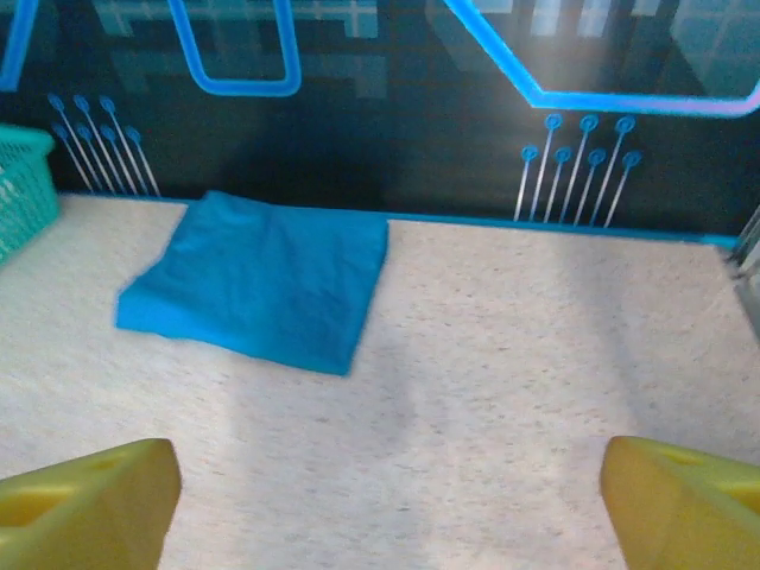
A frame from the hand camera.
Prompt: Is the target, the blue fabric at (257, 279), left or right of where the fingers are? Tell me briefly.
Response: left

Prompt: Depth to the blue fabric at (257, 279), please. Tell me briefly.
Response: Depth: 478 millimetres.

